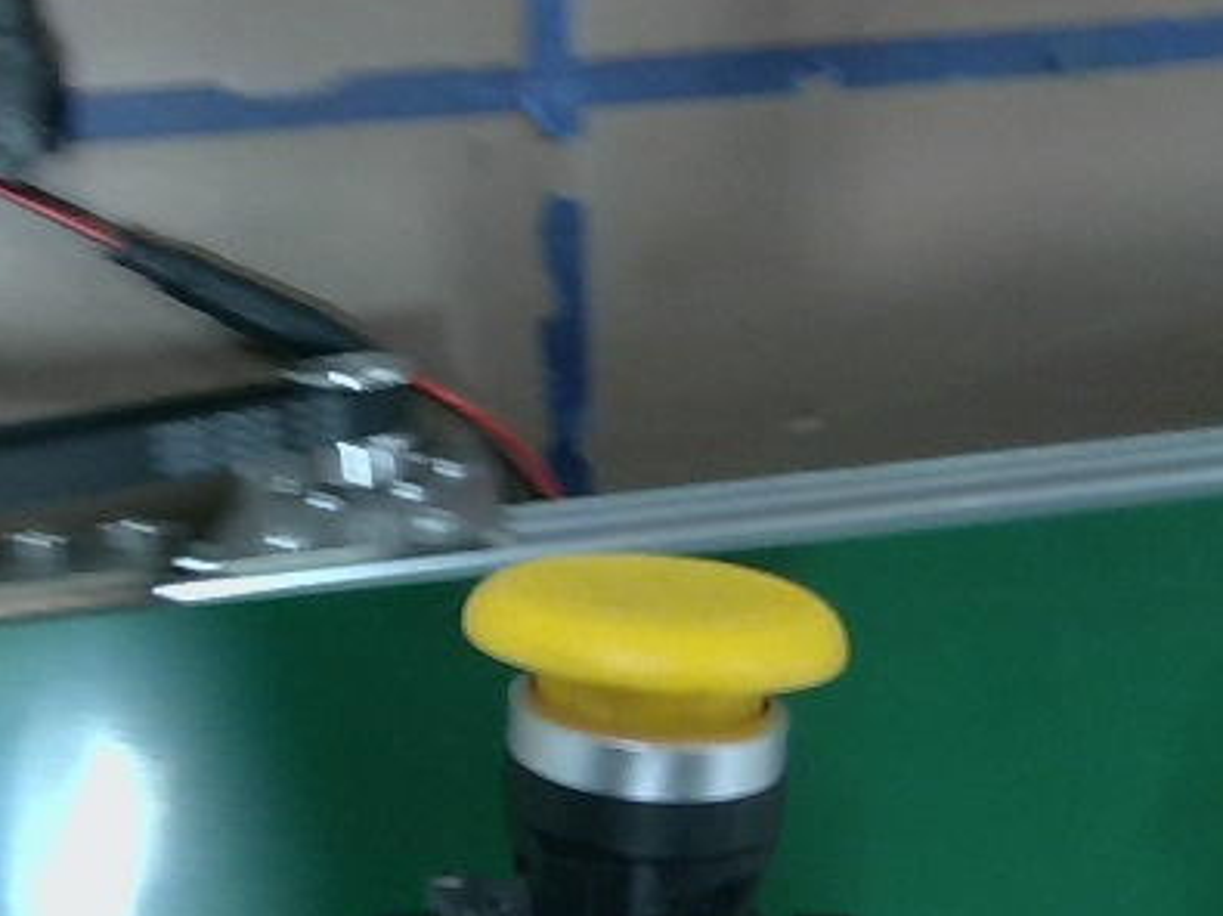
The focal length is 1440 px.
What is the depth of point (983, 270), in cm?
31.0
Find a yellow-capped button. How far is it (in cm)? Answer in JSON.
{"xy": [639, 645], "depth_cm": 14.3}
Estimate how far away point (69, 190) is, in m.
0.290
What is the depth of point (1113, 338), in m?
0.317
